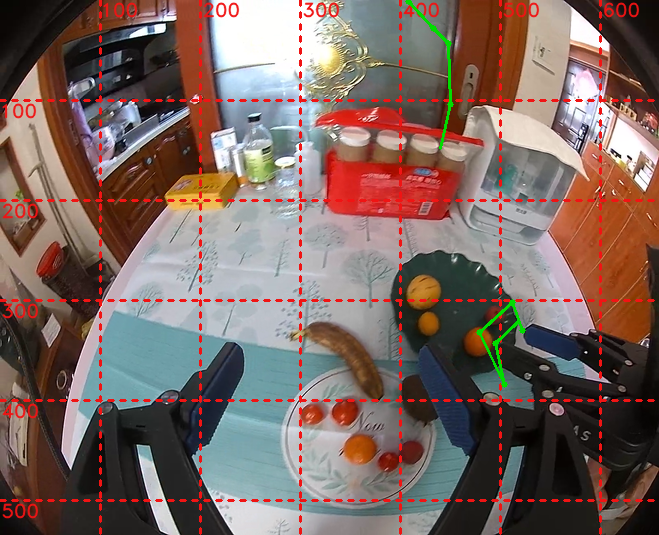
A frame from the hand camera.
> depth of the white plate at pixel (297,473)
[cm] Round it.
25 centimeters
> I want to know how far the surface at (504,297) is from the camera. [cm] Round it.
39 centimeters
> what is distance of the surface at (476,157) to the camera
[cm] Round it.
44 centimeters
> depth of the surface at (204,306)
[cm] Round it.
40 centimeters
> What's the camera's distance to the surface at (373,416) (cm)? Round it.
30 centimeters
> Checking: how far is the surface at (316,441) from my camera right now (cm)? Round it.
28 centimeters
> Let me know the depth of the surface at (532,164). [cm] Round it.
38 centimeters
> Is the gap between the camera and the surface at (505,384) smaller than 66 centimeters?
yes
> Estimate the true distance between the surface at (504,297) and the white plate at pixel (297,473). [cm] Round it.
45 centimeters
